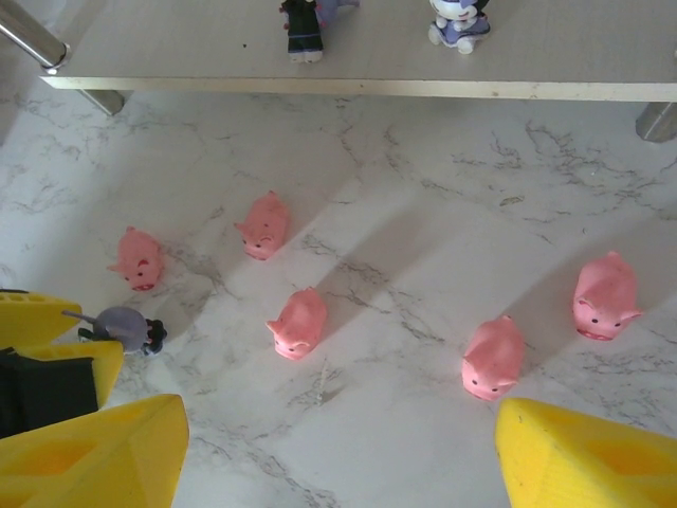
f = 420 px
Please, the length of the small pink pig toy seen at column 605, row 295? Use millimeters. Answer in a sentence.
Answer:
At full length, the small pink pig toy seen at column 605, row 295 measures close to 46 mm.
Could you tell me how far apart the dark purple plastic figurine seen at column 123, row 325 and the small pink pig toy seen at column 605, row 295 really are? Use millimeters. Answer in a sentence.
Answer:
The distance separating the dark purple plastic figurine seen at column 123, row 325 and the small pink pig toy seen at column 605, row 295 is roughly 296 mm.
